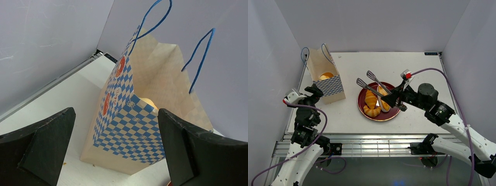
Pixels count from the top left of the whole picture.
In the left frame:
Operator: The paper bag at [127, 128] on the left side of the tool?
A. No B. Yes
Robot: A
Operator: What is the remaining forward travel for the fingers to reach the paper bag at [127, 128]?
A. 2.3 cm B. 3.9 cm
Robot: B
